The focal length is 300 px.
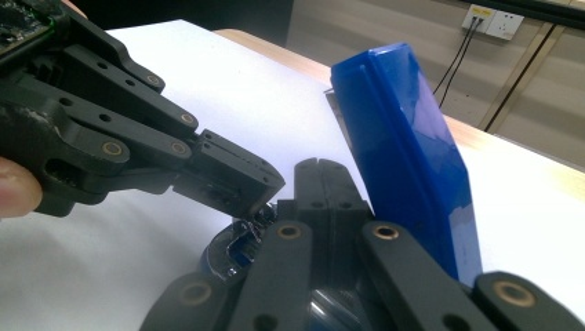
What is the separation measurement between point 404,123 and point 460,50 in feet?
4.122

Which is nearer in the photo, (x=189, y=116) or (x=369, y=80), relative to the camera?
(x=369, y=80)

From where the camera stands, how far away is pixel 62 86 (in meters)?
0.103

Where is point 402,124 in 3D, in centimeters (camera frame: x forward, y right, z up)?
(7.0, 2.6, 0.9)

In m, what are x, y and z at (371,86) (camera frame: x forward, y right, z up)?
(0.072, 0.019, 0.019)

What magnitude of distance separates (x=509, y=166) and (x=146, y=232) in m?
0.322

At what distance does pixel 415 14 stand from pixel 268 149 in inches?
48.19

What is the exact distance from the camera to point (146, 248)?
0.486 ft

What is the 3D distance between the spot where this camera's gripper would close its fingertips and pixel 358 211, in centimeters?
4.0

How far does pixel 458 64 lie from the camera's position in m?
1.098

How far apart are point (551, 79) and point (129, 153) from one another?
139.8 cm

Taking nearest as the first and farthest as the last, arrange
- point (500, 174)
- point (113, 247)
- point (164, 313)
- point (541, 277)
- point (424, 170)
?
point (164, 313) → point (424, 170) → point (113, 247) → point (541, 277) → point (500, 174)

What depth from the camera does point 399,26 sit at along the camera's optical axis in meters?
1.225

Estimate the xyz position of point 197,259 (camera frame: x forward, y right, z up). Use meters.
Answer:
(0.147, -0.046, -0.047)

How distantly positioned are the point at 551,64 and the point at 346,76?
53.10 inches

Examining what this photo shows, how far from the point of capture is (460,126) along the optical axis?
1.130 ft

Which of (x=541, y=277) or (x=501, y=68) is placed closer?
(x=541, y=277)

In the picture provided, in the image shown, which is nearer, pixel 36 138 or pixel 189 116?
pixel 36 138

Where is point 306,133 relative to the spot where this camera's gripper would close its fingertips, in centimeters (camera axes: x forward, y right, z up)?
(13.7, 0.4, 3.3)

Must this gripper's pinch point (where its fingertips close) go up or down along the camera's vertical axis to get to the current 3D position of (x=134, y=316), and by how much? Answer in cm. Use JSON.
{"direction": "down", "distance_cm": 5.7}

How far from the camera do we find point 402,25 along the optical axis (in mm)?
1217

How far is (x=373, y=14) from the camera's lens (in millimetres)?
1260

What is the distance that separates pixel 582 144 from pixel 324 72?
1.217m

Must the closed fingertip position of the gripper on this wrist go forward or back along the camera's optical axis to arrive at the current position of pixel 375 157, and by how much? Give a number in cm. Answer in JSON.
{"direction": "back", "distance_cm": 3.9}

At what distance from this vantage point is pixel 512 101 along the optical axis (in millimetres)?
1142

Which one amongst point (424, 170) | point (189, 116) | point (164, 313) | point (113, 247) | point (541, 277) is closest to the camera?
point (164, 313)

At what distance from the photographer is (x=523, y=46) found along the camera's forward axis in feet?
3.443
